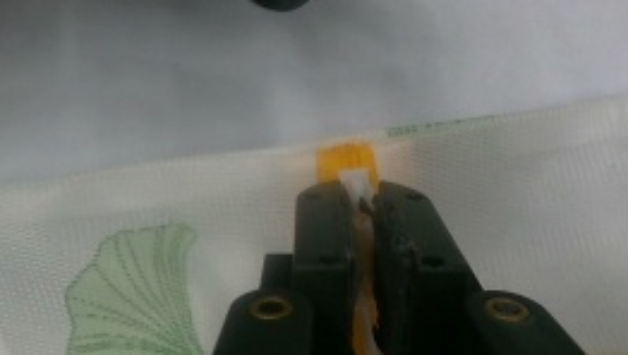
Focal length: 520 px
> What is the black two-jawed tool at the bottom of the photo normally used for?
It is normally used for gripping and holding things.
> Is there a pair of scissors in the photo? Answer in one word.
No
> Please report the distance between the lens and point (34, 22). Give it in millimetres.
approximately 151 mm
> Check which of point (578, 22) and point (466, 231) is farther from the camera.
point (578, 22)
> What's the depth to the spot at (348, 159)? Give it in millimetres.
approximately 114 mm
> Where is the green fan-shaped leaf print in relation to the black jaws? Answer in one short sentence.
The leaf print is to the left of the black jaws.
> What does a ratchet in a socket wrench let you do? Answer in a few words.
Turn a fastener without repositioning the wrench
